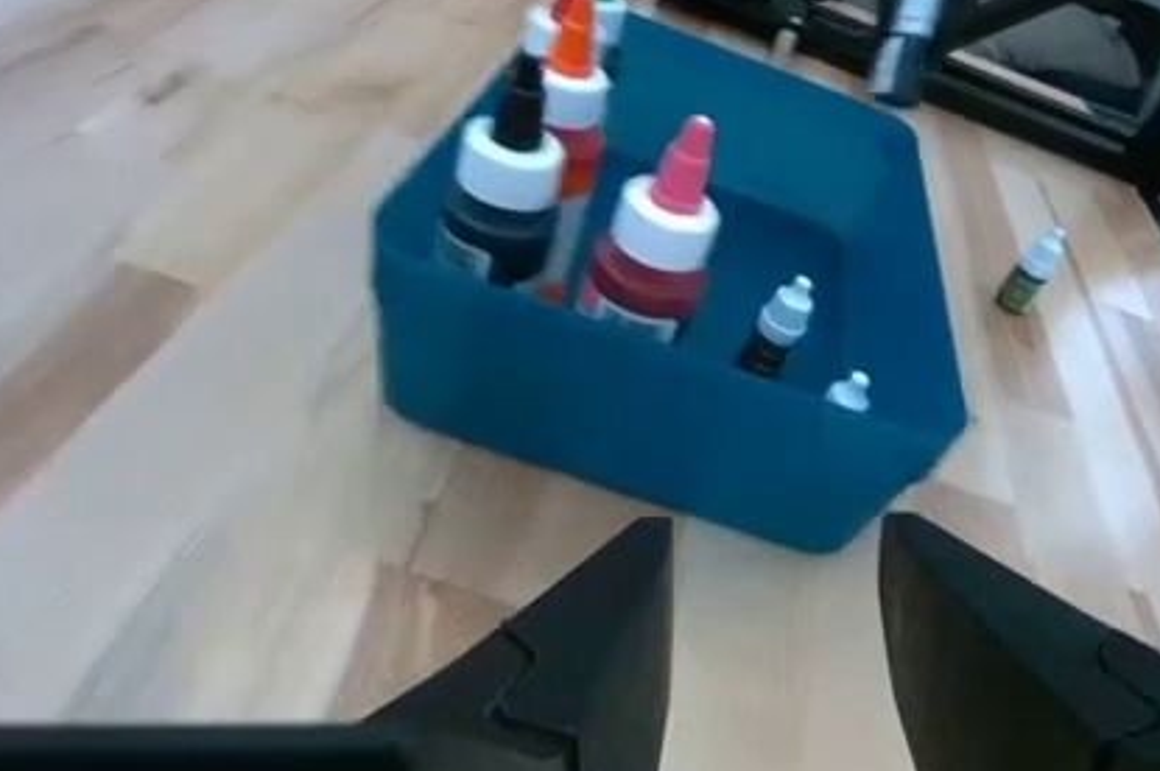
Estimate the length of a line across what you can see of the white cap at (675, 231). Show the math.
Real size ≈ 2.8 cm
Edges: (618, 209), (711, 246)
Size in the image = √((711 − 618)² + (246 − 209)²) = 100 px
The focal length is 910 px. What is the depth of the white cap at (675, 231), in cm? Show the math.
Depth = focal length × real size ÷ size in the image = 910 × 2.8 ÷ 100 = 25.5 cm
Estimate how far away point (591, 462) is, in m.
0.296
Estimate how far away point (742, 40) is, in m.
0.683
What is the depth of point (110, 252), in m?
0.307
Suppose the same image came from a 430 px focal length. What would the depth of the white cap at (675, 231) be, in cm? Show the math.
Depth = focal length × real size ÷ size in the image = 430 × 2.8 ÷ 100 = 12.0 cm
